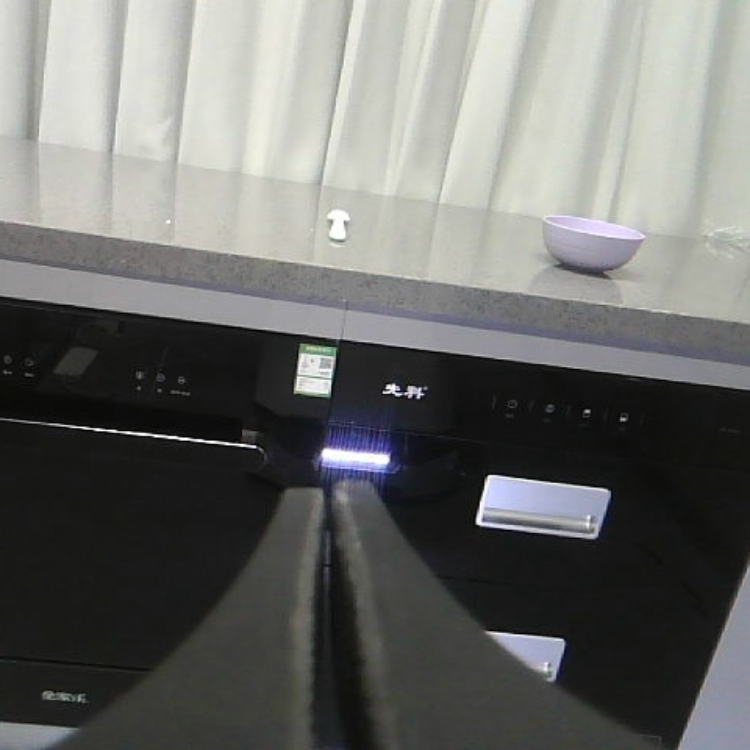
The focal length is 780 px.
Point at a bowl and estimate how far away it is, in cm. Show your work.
Location: (596, 246)
Endpoints: (543, 233), (634, 256)
Size in pixels = sqrt((634 - 543)**2 + (256 - 233)**2) = 94 px
True size ~ 11.5 cm
Distance = focal length * true size / size in pixels = 780 * 11.5 / 94 = 95.4 cm
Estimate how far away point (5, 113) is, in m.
1.431
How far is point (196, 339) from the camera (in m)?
0.906
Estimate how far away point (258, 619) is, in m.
0.081
